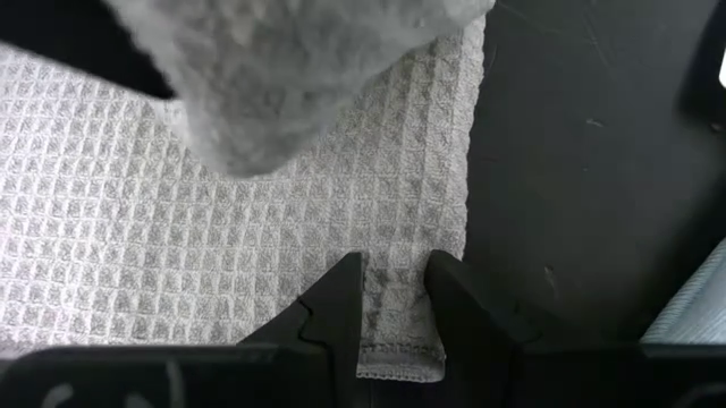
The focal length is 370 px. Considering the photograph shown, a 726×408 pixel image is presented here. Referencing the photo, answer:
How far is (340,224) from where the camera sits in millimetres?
115

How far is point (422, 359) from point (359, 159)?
0.207 ft

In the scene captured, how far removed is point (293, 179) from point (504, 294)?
75mm

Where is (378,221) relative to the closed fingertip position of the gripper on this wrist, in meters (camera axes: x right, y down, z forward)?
(-0.006, -0.015, 0.003)

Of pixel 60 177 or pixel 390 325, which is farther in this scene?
pixel 60 177

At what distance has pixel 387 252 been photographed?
0.109m

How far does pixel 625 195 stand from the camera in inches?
4.37

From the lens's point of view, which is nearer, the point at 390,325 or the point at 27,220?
the point at 390,325

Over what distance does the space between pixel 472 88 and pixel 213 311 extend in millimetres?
108

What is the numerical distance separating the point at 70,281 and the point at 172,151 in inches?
2.14

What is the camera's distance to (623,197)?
11.1 centimetres

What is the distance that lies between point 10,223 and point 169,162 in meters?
0.058

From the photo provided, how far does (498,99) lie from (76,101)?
15.4 centimetres

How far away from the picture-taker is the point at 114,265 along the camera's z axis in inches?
4.78

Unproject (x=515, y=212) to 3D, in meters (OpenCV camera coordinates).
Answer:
(0.047, 0.001, 0.114)

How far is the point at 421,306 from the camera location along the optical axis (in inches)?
4.13

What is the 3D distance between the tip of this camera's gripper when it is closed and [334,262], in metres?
0.020

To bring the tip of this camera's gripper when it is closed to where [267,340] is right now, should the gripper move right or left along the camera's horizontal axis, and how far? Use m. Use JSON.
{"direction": "left", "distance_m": 0.026}

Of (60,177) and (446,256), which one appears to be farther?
(60,177)

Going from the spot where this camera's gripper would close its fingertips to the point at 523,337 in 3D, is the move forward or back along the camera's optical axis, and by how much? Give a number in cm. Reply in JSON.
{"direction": "back", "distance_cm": 4.9}

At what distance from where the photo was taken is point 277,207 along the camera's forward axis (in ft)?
0.394

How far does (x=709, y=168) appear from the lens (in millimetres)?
109

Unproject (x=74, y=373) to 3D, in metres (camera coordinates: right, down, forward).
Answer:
(-0.029, 0.016, 0.036)

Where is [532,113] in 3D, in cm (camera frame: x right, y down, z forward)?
(5.3, -3.0, 11.7)

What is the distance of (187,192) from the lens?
0.412 ft
